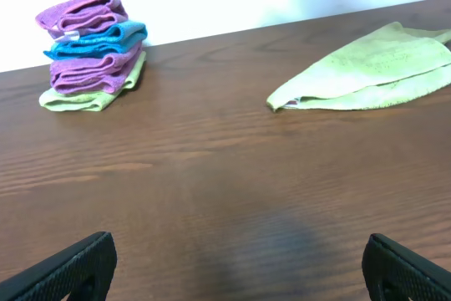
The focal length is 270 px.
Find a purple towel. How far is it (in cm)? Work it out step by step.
Position in the image: (79, 74)
Edge pixels: (51, 83), (132, 66)
Apparent size = √((132 - 51)² + (83 - 66)²) = 83 px
True size ≈ 12.1 cm
Depth = focal length × true size / apparent size = 270 × 12.1 / 83 = 39.4 cm
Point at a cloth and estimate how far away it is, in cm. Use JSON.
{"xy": [382, 71], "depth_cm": 39.5}
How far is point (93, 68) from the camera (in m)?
0.397
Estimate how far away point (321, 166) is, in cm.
29.6
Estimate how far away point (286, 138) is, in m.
0.334
